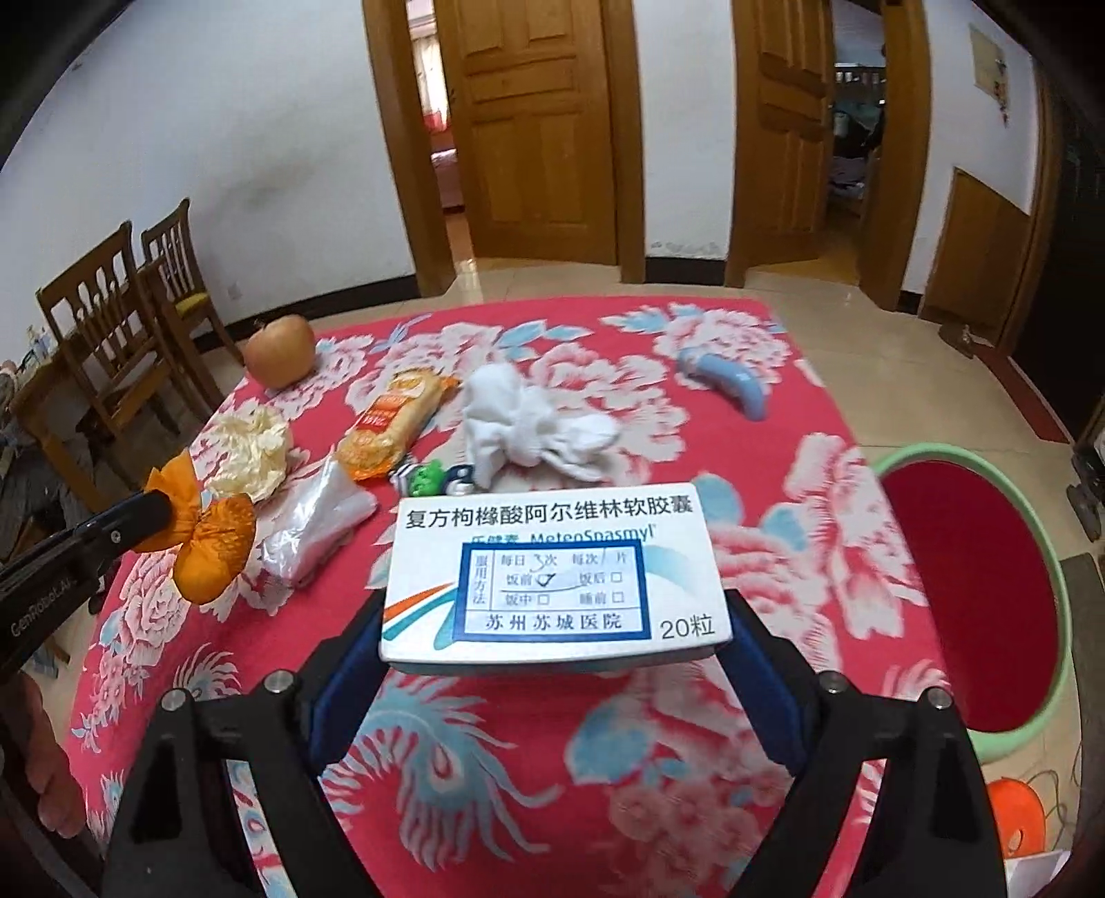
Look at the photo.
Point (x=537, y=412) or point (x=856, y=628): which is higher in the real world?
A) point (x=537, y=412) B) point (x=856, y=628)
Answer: A
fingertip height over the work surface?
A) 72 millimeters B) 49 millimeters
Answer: B
